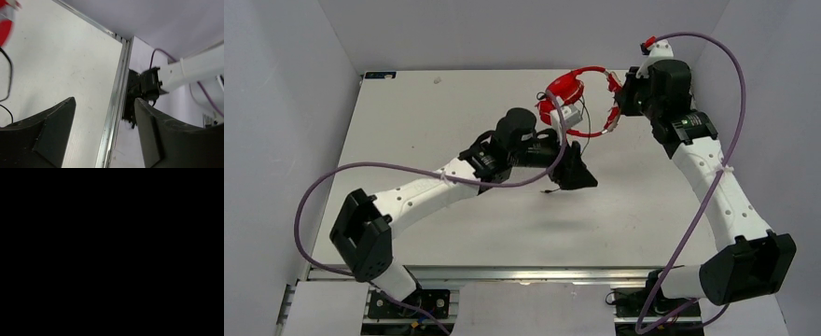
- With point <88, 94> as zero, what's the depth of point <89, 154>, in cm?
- About -5.9cm
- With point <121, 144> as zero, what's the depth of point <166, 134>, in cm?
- About -34.3cm
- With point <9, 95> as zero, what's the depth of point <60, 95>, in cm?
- About 6.0cm
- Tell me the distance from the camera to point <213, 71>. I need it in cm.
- About 28.0cm
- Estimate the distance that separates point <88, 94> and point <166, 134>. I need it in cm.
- About 36.3cm
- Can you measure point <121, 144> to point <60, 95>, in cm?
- About 22.7cm
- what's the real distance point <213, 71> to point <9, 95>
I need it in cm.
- About 45.1cm
